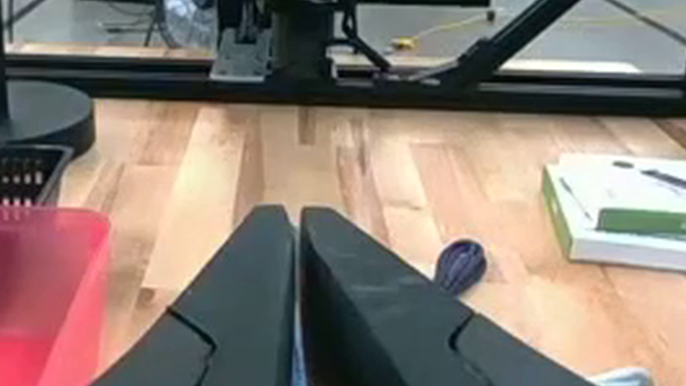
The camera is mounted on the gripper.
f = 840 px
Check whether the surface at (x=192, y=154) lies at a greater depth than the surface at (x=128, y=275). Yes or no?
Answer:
yes
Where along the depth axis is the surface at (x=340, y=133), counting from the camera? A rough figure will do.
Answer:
79 centimeters
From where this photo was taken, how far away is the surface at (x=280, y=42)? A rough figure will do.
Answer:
84 centimeters
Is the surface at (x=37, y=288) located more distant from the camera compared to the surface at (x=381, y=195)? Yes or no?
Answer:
no
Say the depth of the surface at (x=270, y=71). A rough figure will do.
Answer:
87 centimeters
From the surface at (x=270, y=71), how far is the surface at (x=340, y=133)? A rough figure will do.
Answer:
13 centimeters
